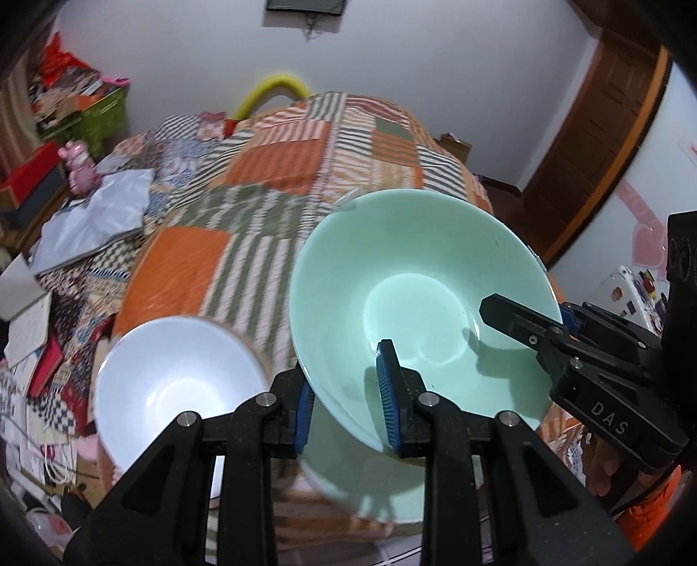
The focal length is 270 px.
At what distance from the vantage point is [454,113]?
1466 millimetres

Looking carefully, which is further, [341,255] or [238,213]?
[238,213]

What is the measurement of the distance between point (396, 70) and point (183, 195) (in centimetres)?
143.3

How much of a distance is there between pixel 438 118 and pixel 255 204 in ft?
5.433

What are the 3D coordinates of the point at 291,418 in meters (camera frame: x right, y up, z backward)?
(-0.018, -0.042, -0.073)

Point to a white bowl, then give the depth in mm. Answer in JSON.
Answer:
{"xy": [174, 379], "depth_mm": 180}

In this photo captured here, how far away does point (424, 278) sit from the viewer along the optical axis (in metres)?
0.167

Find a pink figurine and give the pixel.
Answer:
(81, 170)

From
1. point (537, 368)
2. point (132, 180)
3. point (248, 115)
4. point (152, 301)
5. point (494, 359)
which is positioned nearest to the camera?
point (537, 368)

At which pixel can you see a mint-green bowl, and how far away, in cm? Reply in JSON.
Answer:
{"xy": [414, 270], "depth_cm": 16.6}

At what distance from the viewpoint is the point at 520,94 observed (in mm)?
1299

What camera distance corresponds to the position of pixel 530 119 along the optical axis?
1.479 meters

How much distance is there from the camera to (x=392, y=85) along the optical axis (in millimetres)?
1281

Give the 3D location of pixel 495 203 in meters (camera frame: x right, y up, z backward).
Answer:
(1.193, 0.642, -1.899)

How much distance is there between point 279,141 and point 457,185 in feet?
1.367

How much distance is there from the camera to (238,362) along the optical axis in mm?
186

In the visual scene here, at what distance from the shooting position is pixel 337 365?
4.60 inches

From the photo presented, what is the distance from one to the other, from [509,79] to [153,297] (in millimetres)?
2188

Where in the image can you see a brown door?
(588, 131)

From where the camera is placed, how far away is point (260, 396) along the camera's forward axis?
77mm

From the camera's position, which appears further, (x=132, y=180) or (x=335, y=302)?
(x=132, y=180)
